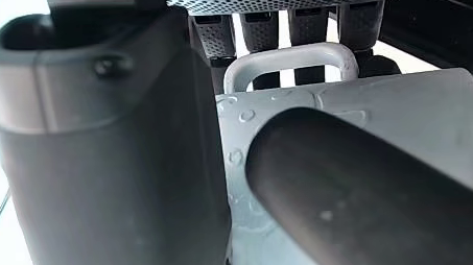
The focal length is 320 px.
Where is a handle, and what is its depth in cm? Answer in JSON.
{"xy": [246, 68], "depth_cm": 13.1}
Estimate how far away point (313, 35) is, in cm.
13.9
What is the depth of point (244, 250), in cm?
7.3
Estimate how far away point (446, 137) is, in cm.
7.4
